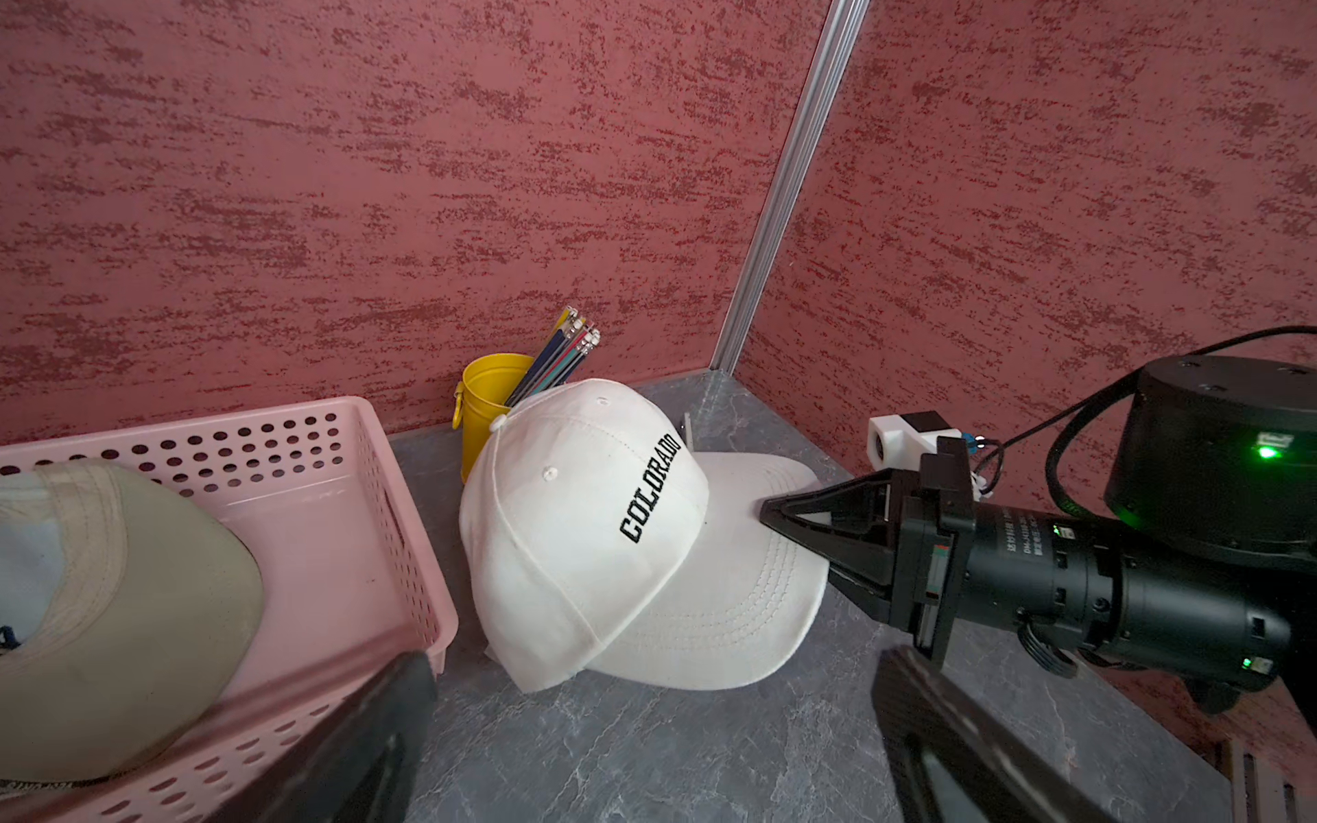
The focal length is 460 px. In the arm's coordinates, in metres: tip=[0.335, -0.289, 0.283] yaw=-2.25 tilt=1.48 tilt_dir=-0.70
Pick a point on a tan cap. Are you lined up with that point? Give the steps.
Tan cap: pixel (129, 570)
Where the gripper would land, going straight down: below the image
Error right in the image ~ -0.287 m
Error up in the image ~ 0.146 m
Image right, in the arm's axes = (cos(yaw), sin(yaw)) = (cos(-2.25), sin(-2.25)) = (-0.628, -0.778)
Image up, in the arm's axes = (-sin(yaw), cos(yaw)) = (0.778, -0.628)
Move = error right * image right + error up * image up = -0.287 * (-0.628, -0.778) + 0.146 * (0.778, -0.628) = (0.294, 0.132) m
New position = tip + move = (0.335, -0.289) + (0.294, 0.132) = (0.629, -0.157) m
Length of the move = sqrt(0.294**2 + 0.132**2) = 0.322 m
Lined up (within 0.02 m)? 0.322 >= 0.02, so no
